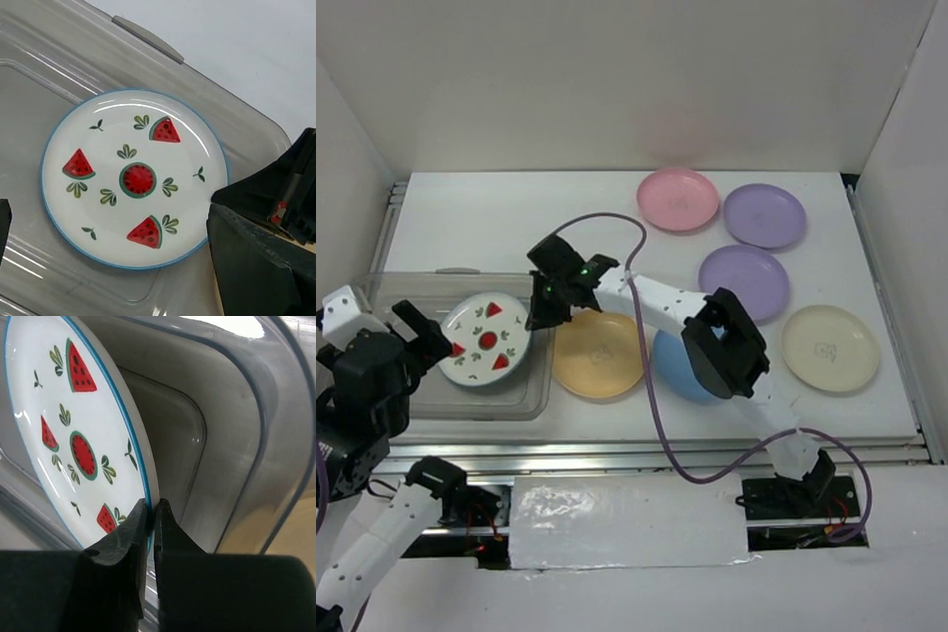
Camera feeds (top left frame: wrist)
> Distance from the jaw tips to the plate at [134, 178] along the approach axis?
17.4 cm
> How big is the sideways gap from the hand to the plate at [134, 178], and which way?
Right: 2.0 cm
